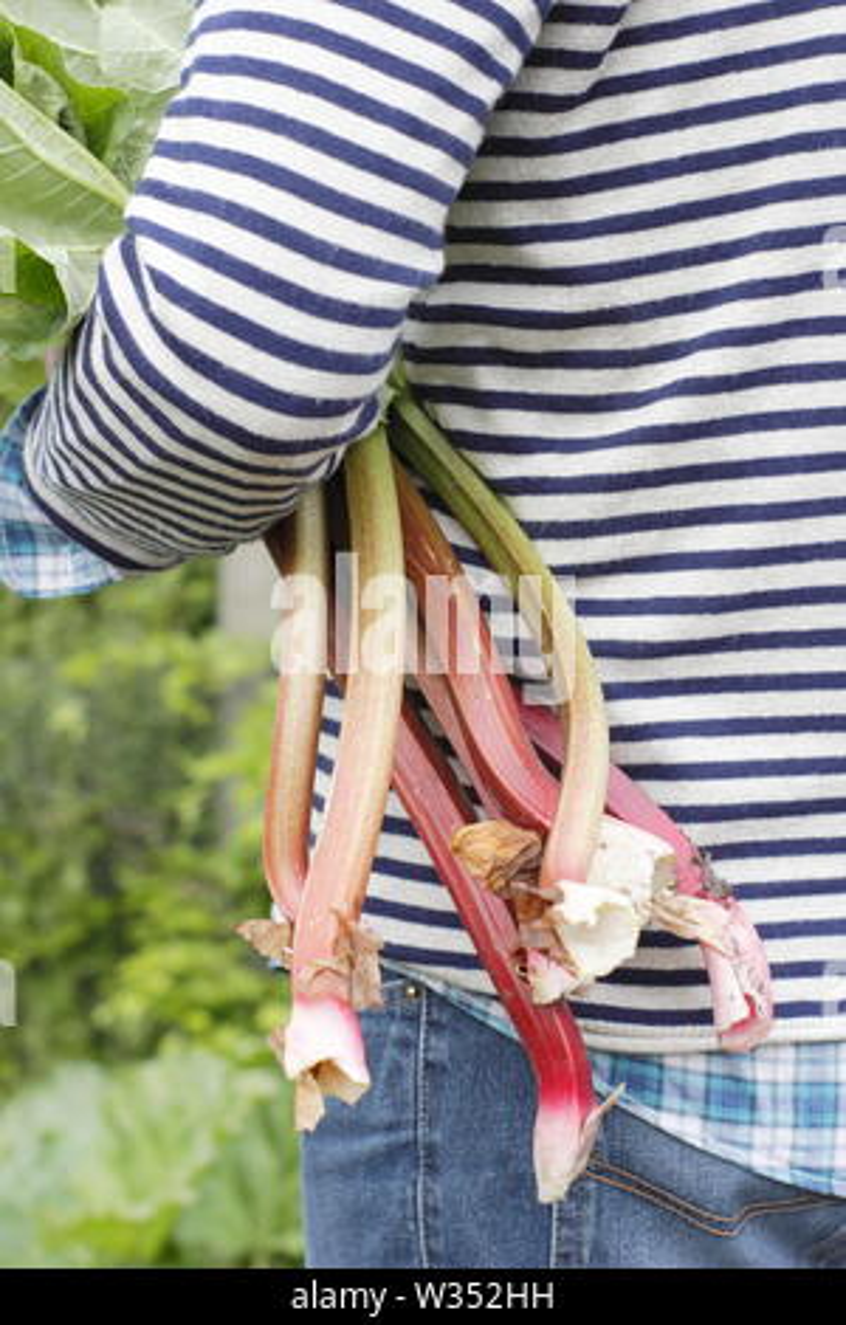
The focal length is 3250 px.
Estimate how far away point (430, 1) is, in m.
1.308
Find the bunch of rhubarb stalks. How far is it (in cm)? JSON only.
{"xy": [494, 841], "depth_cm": 137.8}
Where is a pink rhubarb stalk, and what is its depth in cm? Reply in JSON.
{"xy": [351, 807], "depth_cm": 140.7}
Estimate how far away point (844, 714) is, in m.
1.450
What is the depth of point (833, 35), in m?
1.388
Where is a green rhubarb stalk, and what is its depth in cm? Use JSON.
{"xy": [545, 630], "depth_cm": 145.4}
